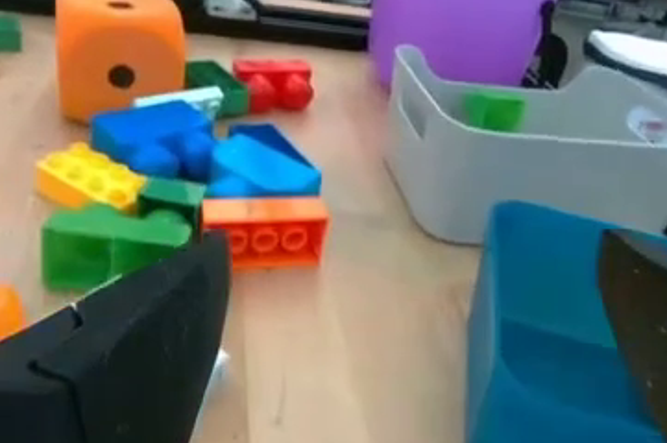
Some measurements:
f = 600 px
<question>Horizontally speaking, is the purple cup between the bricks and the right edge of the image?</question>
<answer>yes</answer>
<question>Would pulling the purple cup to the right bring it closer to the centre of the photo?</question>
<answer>no</answer>
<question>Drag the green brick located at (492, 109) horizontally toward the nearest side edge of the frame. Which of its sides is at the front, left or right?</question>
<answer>right</answer>
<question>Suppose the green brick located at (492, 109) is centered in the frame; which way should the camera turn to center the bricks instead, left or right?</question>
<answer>left</answer>
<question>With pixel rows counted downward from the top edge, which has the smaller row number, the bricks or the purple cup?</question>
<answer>the purple cup</answer>
